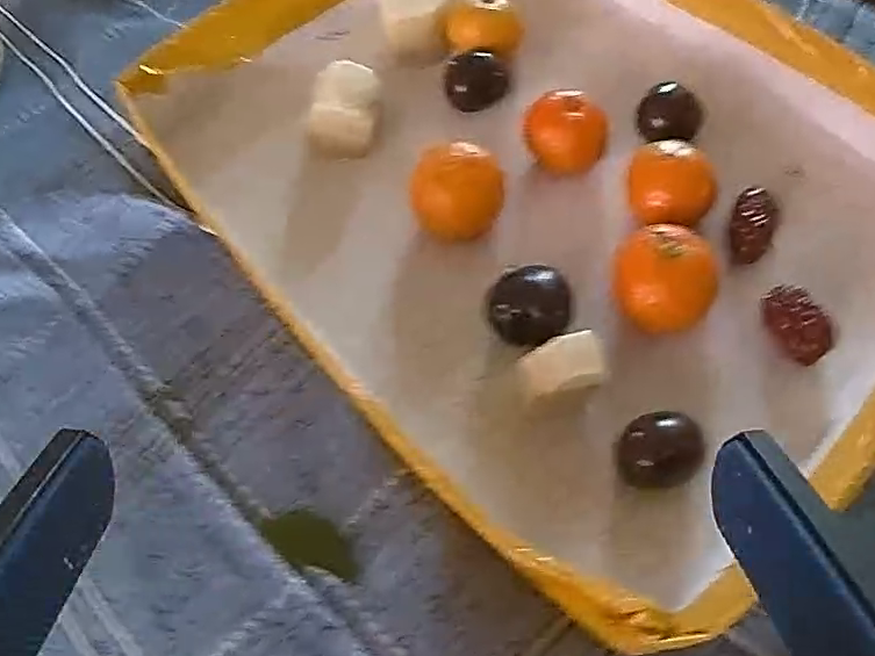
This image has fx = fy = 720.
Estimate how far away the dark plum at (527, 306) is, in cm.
24.5
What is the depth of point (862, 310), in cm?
22.8
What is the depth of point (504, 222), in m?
0.278
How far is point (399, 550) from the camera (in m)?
0.206
